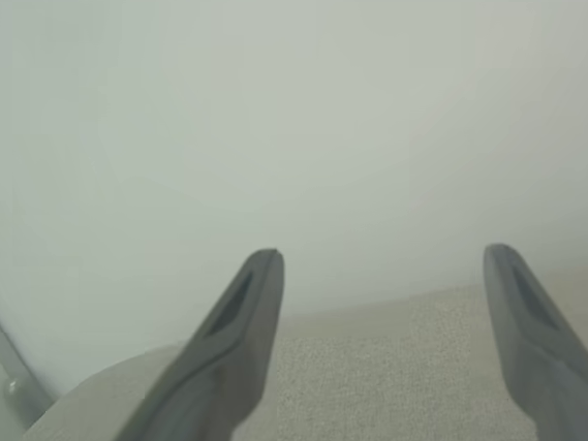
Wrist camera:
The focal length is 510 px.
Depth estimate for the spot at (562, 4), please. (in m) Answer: 0.486 m
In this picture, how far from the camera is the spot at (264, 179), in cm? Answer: 63.8 cm
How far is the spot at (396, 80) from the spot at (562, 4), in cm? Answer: 19.3 cm
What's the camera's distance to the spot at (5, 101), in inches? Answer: 26.4 in
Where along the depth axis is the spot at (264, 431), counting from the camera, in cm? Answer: 34.7 cm
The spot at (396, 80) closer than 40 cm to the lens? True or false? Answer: False
